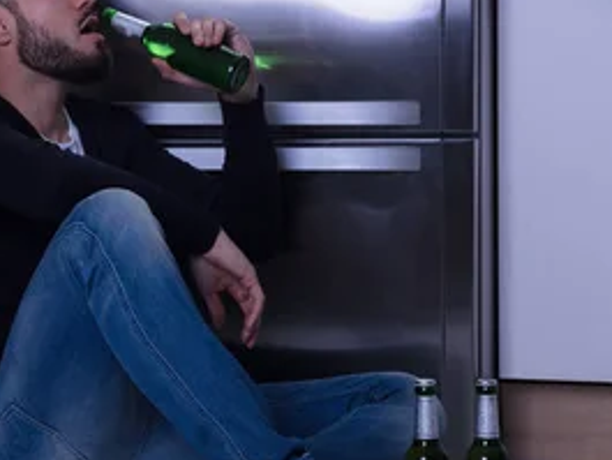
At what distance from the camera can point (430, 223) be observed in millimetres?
2367

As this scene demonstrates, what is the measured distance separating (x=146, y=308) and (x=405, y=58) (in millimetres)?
691

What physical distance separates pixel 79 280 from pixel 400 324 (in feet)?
2.06

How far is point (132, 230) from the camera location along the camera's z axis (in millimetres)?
1870

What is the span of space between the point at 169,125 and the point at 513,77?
51 centimetres

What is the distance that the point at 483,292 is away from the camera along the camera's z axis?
2.47 m

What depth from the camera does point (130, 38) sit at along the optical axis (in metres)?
2.44

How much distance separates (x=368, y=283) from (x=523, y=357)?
0.93 feet

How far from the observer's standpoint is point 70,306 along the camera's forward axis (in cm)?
192

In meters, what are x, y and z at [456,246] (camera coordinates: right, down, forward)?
(0.21, 0.02, 2.37)

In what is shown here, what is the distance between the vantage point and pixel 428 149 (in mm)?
2368

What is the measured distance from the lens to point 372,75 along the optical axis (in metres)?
2.37

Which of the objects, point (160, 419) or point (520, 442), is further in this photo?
point (520, 442)

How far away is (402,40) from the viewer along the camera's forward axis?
2362 millimetres

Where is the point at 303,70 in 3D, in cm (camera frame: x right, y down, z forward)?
(0, -23, 239)

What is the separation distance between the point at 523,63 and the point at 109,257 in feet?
2.84

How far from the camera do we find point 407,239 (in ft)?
7.78

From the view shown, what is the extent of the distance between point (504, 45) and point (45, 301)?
0.89 meters

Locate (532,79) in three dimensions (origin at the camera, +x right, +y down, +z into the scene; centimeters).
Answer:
(33, -22, 248)
